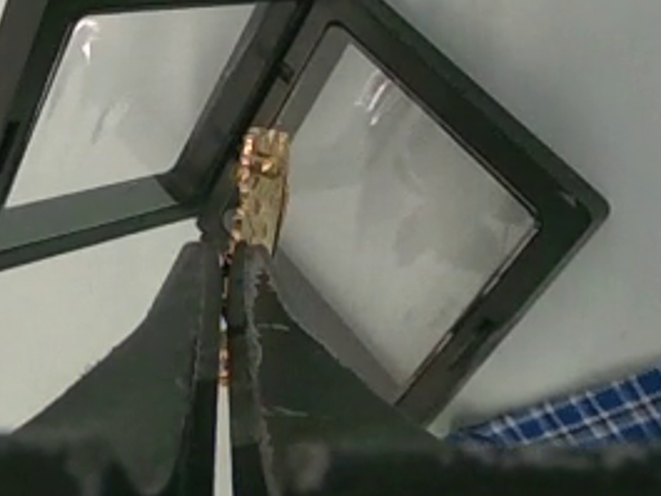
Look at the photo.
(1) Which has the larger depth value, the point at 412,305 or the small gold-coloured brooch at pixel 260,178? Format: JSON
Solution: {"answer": "point at 412,305"}
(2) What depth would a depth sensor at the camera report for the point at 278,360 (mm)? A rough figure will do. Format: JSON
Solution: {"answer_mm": 97}
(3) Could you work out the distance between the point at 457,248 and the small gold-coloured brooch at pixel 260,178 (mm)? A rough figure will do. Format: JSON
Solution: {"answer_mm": 56}
